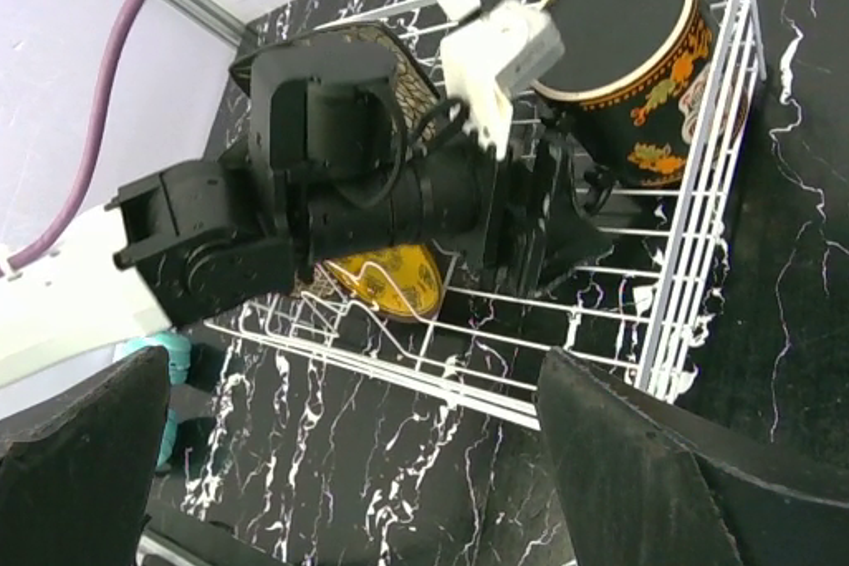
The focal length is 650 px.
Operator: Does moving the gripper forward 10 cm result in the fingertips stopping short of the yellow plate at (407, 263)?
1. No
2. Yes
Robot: 2
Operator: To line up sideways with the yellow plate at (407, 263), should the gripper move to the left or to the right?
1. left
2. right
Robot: 2
